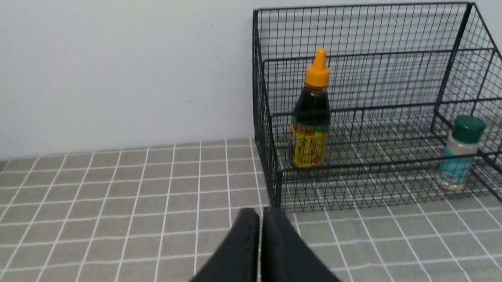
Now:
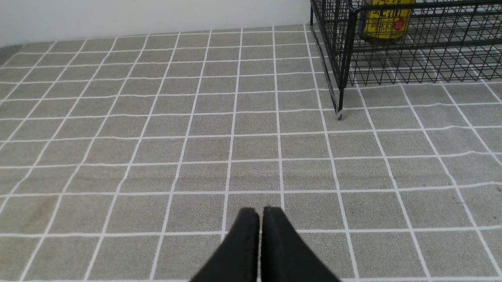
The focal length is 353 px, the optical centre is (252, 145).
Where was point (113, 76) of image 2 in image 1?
[93, 196]
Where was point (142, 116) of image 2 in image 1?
[121, 238]
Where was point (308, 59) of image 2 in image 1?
[254, 175]
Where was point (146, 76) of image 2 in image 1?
[121, 196]
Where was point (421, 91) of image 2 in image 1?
[337, 207]
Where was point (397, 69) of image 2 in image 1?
[321, 185]
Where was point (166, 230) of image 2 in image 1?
out of view
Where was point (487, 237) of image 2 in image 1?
out of view
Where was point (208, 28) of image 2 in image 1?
[172, 142]
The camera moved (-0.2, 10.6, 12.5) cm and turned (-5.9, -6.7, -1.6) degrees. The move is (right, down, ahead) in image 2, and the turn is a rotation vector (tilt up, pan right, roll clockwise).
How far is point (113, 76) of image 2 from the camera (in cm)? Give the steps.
Same point in image 1: (93, 196)
Lens distortion: small
With the camera's turn undone = (93, 196) rotated by (5.9, 6.7, 1.6) degrees = (141, 154)
Disparity in y = 154 - 76 = 78 px
Pixels from centre = 154 - 145 = 9 px
Depth = (focal length × move down - pixels from centre × move ahead) / disparity = (353 × 10.6 - 9 × 12.5) / 78 = (3741.8 - 112.5) / 78 = 3629.3 / 78 = 46.5 cm
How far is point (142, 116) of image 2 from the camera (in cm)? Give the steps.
Same point in image 1: (121, 238)
Lens distortion: small
With the camera's turn undone = (121, 238) rotated by (5.9, 6.7, 1.6) degrees = (166, 195)
Disparity in y = 195 - 116 = 79 px
Pixels from centre = 195 - 145 = 50 px
Depth = (focal length × move down - pixels from centre × move ahead) / disparity = (353 × 10.6 - 50 × 12.5) / 79 = (3741.8 - 625) / 79 = 3116.8 / 79 = 39.5 cm
